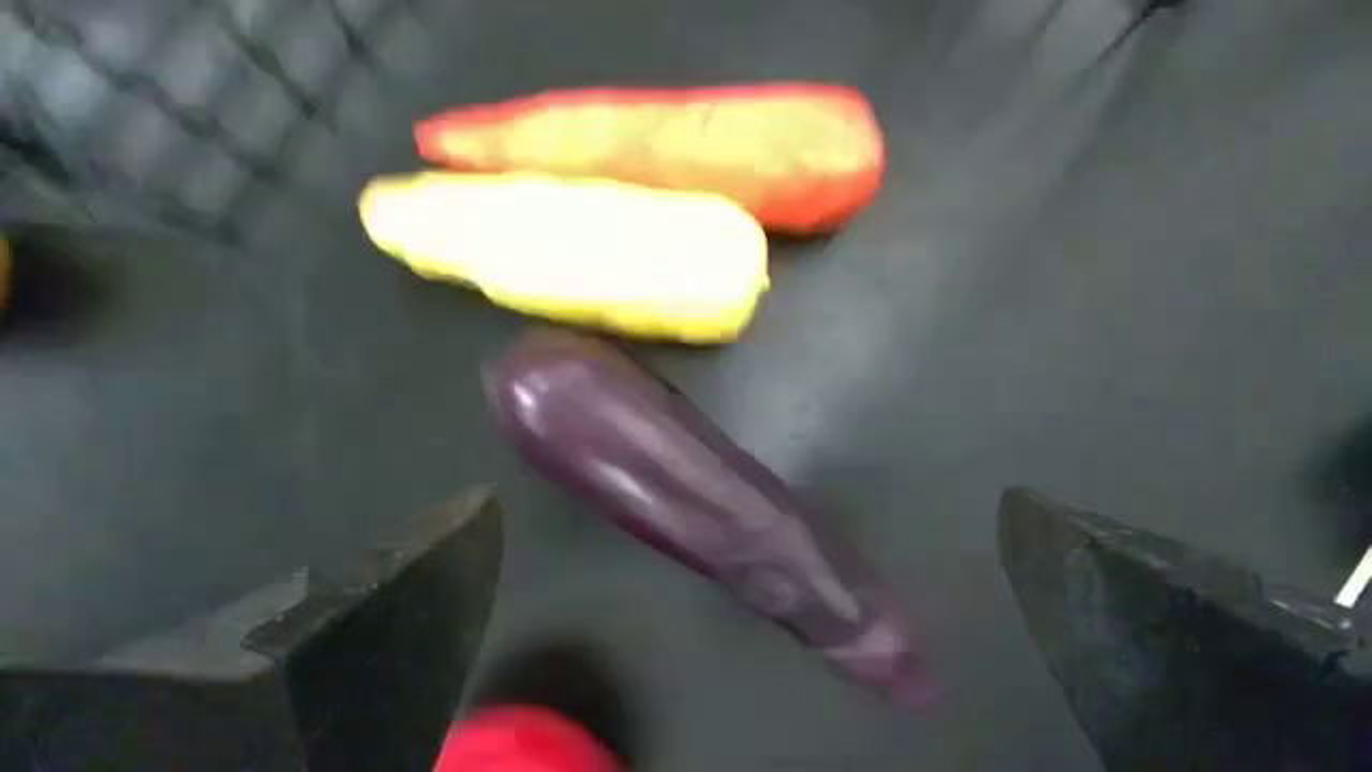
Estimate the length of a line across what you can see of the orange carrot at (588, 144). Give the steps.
True span ≈ 14.3 cm
Edge pixels: (414, 133), (887, 163)
Apparent span = √((887 − 414)² + (163 − 133)²) = 474 px
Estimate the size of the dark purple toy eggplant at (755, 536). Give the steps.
True span ≈ 14.8 cm
Edge pixels: (500, 354), (910, 647)
Apparent span = √((910 − 500)² + (647 − 354)²) = 504 px
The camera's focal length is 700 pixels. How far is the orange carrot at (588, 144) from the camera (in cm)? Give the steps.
Depth = focal length × true span / apparent span = 700 × 14.3 / 474 = 21.1 cm
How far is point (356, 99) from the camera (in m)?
0.226
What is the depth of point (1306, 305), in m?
0.229
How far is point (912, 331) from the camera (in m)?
0.225
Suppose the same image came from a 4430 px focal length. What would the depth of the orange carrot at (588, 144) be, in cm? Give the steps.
Depth = focal length × true span / apparent span = 4430 × 14.3 / 474 = 133.6 cm
